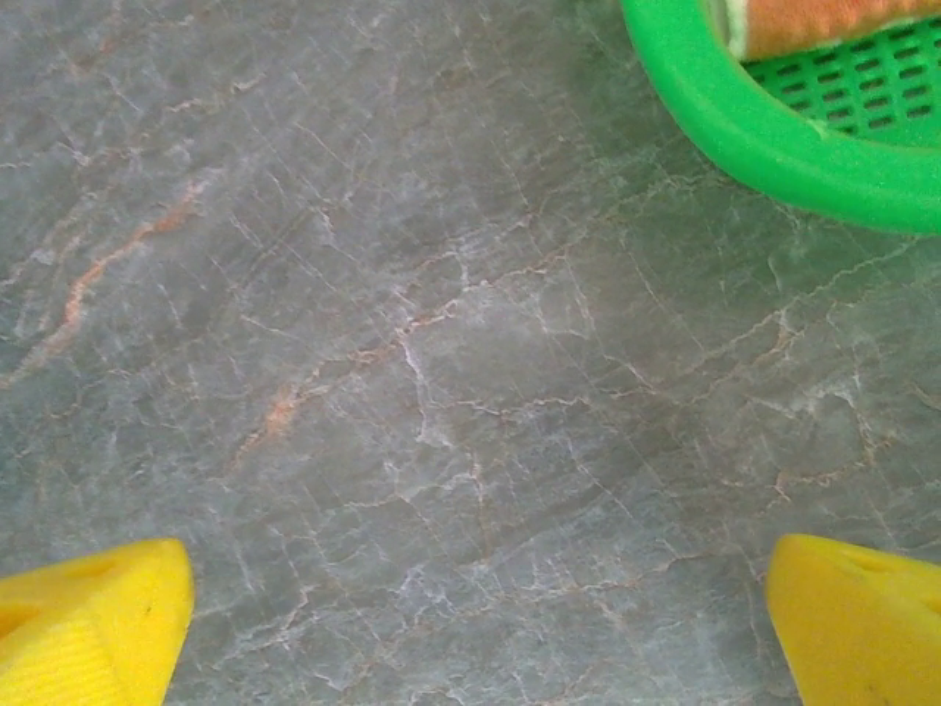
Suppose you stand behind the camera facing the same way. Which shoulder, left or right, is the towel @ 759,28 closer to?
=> right
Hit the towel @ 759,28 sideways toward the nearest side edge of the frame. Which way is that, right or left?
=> right
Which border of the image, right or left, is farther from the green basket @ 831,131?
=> left
